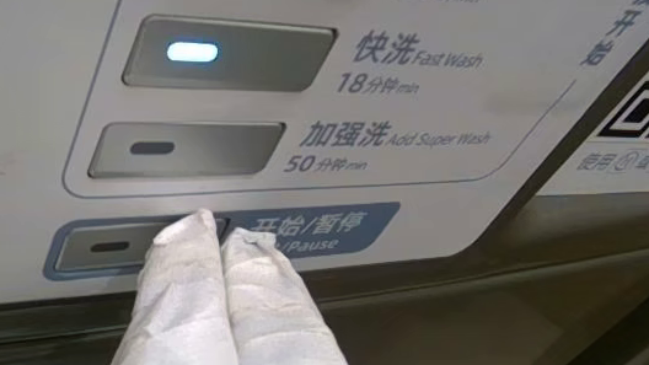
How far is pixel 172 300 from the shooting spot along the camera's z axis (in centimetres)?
10.1

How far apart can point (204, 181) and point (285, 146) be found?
0.041ft

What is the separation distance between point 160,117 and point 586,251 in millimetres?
152

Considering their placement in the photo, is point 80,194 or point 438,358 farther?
point 438,358

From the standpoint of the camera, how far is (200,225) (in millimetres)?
118

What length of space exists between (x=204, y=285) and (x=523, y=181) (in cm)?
8.1

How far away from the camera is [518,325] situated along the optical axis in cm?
24.1

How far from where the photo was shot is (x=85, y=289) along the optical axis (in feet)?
0.391

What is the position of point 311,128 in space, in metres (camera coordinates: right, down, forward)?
(-0.002, -0.007, 0.118)

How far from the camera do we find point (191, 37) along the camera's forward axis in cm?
9.2

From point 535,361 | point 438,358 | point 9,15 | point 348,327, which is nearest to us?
point 9,15

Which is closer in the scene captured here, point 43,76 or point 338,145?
point 43,76

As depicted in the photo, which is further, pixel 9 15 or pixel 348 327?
pixel 348 327

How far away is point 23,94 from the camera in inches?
3.39

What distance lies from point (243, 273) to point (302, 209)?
0.023 m

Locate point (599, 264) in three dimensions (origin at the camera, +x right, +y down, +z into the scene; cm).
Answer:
(7.1, 2.3, 23.3)

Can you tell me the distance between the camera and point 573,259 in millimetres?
223

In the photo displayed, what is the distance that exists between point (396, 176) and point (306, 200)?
1.7 centimetres

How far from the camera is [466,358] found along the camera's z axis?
242 mm

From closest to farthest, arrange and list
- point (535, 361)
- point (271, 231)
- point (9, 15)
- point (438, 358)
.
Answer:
point (9, 15)
point (271, 231)
point (438, 358)
point (535, 361)

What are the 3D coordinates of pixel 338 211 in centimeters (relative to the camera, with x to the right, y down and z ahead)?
(0.2, 0.5, 14.0)

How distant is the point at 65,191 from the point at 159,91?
0.74 inches

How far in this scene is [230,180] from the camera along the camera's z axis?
118 millimetres
